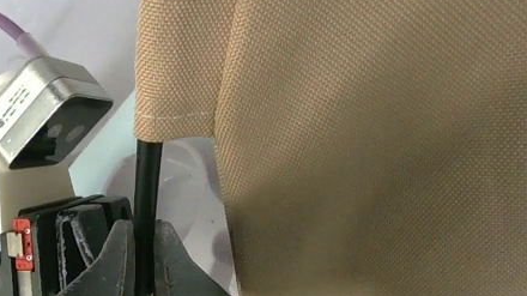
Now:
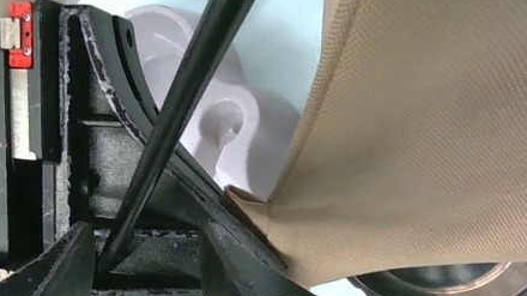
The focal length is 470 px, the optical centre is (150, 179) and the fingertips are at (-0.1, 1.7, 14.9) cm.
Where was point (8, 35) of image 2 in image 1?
[13, 246]
